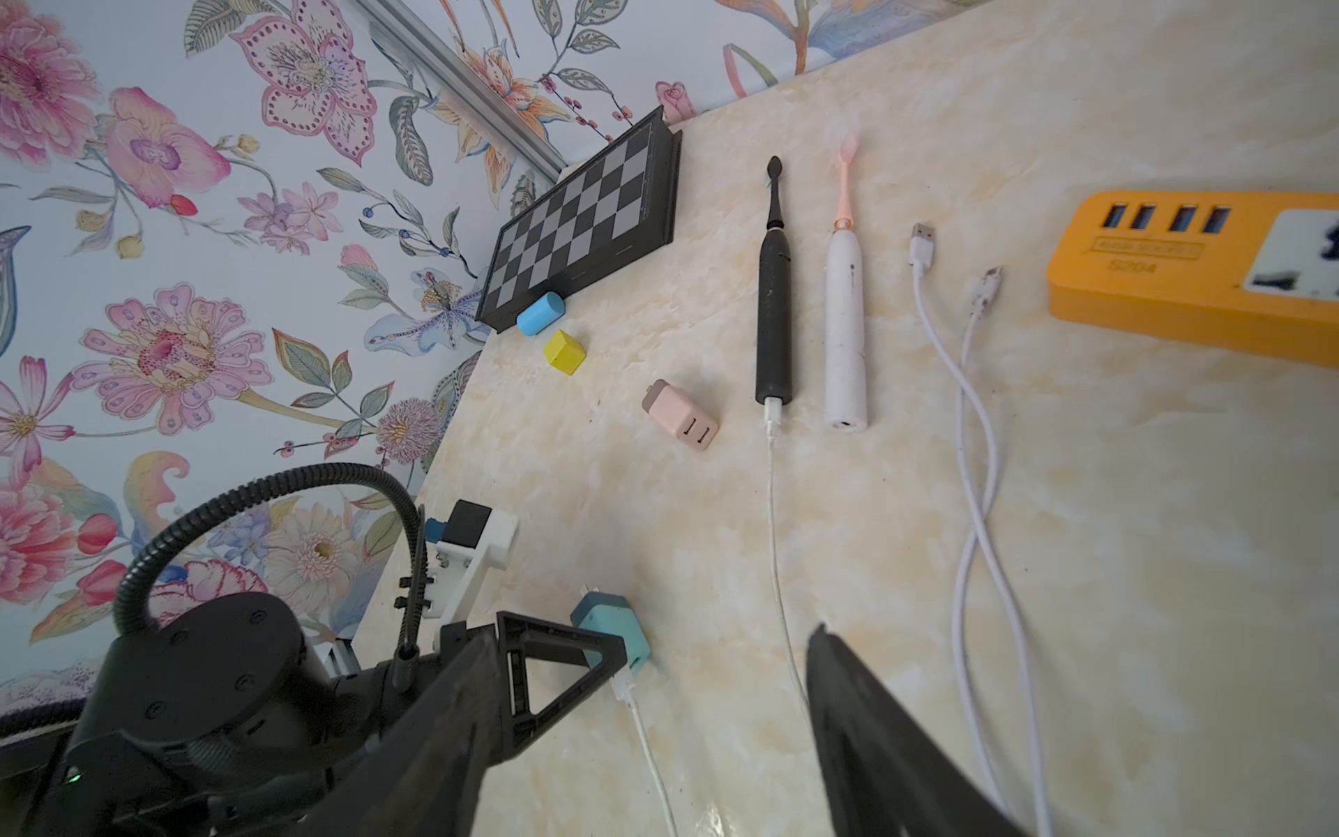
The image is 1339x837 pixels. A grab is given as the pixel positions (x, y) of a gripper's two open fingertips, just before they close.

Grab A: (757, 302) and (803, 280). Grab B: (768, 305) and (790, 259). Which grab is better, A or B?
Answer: A

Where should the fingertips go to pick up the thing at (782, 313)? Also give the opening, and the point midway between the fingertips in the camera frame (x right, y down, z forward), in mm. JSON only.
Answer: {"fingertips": [[754, 297], [808, 279]], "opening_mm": 45, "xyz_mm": [97, -81, 359]}

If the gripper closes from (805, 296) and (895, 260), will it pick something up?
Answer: Yes

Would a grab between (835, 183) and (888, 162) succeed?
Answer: No

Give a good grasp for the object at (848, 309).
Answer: [[819, 281], [882, 262]]

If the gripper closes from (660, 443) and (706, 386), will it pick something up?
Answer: Yes

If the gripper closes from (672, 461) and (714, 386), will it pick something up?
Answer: Yes

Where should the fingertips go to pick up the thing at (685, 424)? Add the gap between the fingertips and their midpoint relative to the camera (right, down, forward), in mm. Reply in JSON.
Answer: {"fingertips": [[671, 447], [706, 392]], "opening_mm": 48, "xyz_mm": [27, 13, 361]}

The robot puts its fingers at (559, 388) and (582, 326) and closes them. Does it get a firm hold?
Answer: Yes

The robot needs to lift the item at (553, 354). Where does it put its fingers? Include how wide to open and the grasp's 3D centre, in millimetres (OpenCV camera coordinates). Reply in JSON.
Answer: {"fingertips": [[557, 374], [586, 338]], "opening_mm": 51, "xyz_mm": [-90, -46, 510]}

